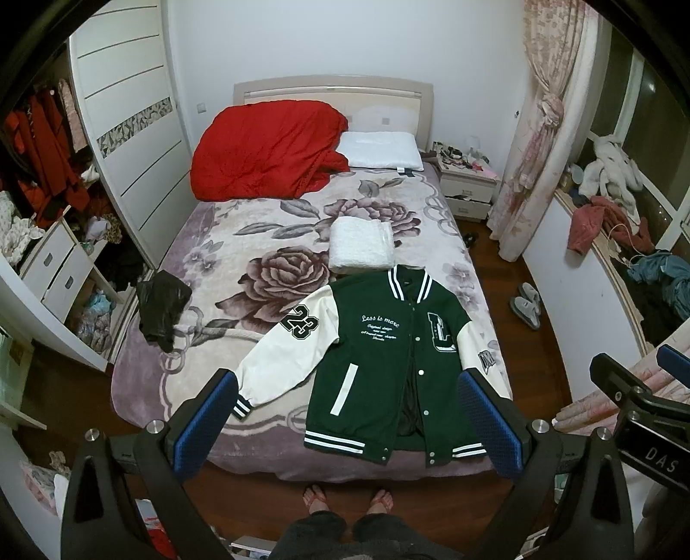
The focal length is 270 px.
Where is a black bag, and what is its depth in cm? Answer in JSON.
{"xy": [162, 308], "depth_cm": 79.1}
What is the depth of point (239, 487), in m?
0.848
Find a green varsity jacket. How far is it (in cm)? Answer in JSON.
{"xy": [384, 358], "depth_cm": 77.0}
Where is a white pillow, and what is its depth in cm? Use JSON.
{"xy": [380, 150], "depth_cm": 153.5}
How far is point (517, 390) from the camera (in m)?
1.208
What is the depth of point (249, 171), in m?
1.277
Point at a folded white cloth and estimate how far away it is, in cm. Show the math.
Pixel: (361, 250)
Edge pixels: (329, 246), (393, 241)
Size in pixels = sqrt((393 - 329)^2 + (246 - 241)^2) = 64 px
Physical size ≈ 24.4 cm
Distance = focal length * physical size / size in pixels = 270 * 24.4 / 64 = 102.9 cm
